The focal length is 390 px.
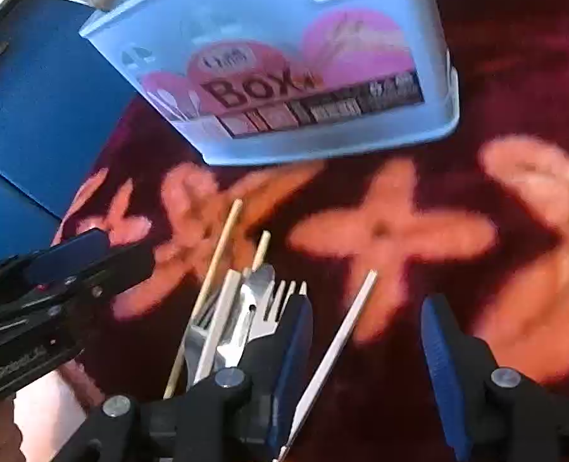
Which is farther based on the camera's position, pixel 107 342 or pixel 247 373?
pixel 107 342

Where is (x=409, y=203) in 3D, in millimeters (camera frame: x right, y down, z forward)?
(62, -14, 186)

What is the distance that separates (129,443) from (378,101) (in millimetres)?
185

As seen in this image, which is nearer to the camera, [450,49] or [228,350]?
[228,350]

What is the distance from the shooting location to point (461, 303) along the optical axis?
149 mm

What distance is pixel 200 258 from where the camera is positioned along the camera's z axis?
0.238 m

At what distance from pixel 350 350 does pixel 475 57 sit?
202 mm

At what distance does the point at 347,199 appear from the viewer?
20.6 centimetres

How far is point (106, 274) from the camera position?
0.167 meters

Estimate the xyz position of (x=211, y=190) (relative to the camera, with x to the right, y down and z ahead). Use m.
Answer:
(-0.051, -0.028, 0.268)

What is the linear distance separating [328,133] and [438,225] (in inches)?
3.47

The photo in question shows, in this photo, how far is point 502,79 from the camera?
0.651 feet

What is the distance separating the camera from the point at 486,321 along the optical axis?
139mm

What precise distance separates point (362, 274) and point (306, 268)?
31 millimetres

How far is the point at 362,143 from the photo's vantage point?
8.74 inches

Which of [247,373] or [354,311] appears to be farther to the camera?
[354,311]

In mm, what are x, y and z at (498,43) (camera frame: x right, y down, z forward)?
(142, -129, 213)

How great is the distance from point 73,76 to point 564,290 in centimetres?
71.9

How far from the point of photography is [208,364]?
185 mm

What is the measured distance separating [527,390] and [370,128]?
17.2 centimetres

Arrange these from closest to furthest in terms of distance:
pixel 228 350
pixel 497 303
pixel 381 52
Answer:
pixel 497 303 < pixel 381 52 < pixel 228 350

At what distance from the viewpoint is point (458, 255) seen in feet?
0.522

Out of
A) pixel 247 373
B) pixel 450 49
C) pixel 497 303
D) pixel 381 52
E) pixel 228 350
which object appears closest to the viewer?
pixel 247 373
